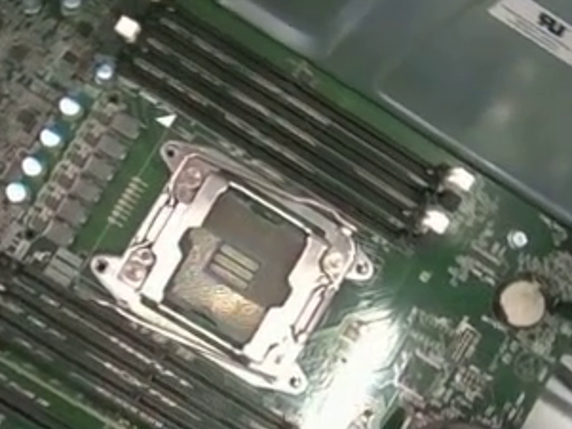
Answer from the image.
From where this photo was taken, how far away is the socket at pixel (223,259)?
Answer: 31.4 centimetres
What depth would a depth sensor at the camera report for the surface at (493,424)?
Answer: 33.5 centimetres
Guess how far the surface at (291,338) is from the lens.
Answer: 31.7 centimetres
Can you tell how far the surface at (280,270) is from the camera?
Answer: 31.8 centimetres
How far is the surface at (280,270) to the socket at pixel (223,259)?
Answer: 2.5 centimetres
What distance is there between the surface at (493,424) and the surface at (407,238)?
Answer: 9.0 centimetres
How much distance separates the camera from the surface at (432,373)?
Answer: 33.2 centimetres
